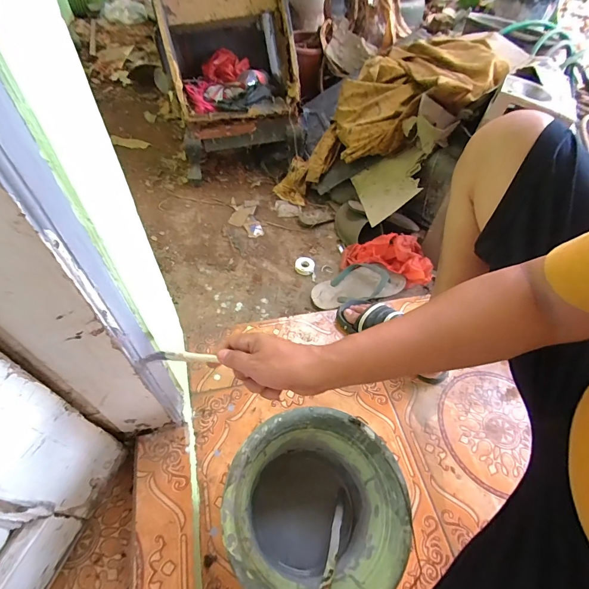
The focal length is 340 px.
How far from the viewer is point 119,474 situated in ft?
2.06

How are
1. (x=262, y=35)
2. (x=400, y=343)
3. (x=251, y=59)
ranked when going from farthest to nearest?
(x=251, y=59)
(x=262, y=35)
(x=400, y=343)

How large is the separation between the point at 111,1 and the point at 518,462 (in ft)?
8.93

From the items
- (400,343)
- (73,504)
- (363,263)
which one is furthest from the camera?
(363,263)

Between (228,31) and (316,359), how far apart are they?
1382 millimetres

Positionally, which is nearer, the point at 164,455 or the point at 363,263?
the point at 164,455

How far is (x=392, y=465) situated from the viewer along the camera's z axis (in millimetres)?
489

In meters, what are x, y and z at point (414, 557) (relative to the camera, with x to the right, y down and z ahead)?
(0.192, 0.423, 0.552)

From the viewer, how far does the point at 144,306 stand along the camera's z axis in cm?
62.1

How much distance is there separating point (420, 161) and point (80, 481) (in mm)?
999

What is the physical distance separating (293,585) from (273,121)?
1091mm

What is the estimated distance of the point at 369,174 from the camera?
999 mm

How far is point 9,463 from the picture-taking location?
39.1 centimetres

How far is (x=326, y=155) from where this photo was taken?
1064mm

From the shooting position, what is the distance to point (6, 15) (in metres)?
0.32

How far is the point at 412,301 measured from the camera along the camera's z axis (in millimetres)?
872

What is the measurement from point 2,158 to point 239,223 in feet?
2.70

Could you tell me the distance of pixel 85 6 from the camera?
1.86m

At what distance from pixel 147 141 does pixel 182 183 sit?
0.29 m

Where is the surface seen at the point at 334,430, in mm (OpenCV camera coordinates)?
(64, 217, 547)

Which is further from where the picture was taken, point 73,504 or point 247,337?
point 73,504

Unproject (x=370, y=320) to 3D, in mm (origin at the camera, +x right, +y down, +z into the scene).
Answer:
(168, 57, 759)

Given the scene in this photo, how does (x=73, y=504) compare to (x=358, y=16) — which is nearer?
(x=73, y=504)
